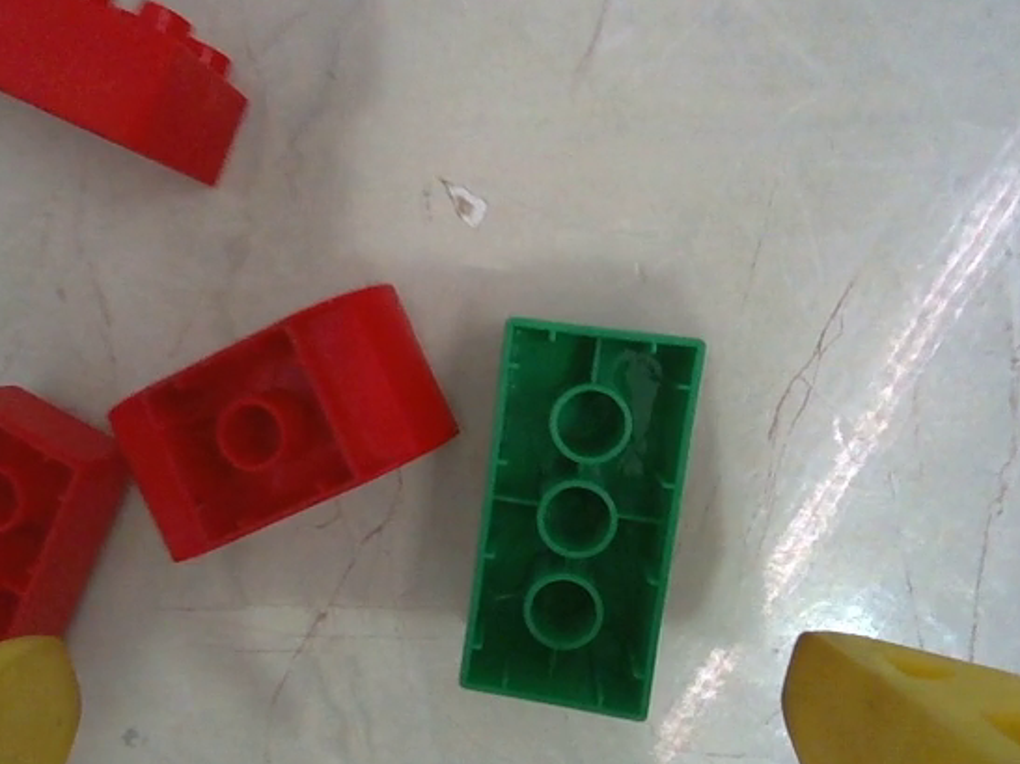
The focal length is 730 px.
Query: Tell me how long the red lego seen at (317, 405) is, end to end. No need to be exact.
Result: 6 centimeters
Query: I'd like the distance from the camera to the green brick seen at (595, 401). No need to be exact.
Result: 13 centimeters
Query: For my lab report, what is the width of the red lego seen at (317, 405)? No need to be exact.
Result: 3 centimeters
